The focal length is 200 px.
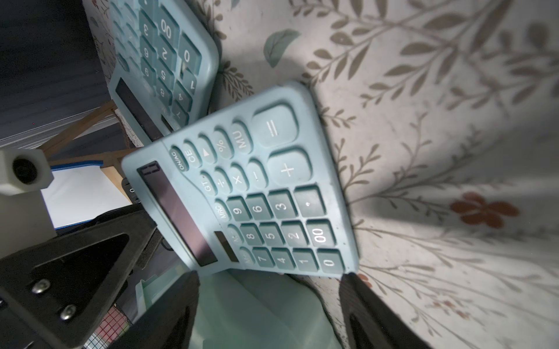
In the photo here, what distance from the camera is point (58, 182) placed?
260 millimetres

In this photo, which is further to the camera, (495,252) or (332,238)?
(332,238)

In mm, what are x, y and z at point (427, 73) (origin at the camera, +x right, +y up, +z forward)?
(48, 28, 60)

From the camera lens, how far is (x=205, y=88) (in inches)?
5.13

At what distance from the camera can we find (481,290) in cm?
8.2

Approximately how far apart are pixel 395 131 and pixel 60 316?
197 millimetres

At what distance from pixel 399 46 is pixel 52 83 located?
0.642 m

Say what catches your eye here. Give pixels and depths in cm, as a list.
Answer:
- tilted blue calculator (242, 196): 12.6 cm

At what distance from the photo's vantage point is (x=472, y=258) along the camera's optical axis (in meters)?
0.078

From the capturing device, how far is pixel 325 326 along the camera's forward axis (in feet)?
0.645

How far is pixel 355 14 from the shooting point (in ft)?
0.214

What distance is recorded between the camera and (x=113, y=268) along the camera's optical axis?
13.1 cm

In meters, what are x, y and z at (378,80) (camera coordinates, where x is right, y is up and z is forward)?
(0.038, 0.030, 0.069)

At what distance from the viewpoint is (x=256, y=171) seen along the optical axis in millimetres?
108

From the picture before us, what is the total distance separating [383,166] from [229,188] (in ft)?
0.282

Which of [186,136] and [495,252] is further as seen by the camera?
[186,136]

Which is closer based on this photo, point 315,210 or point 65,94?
point 315,210

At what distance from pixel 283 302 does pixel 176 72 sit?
8.25 inches
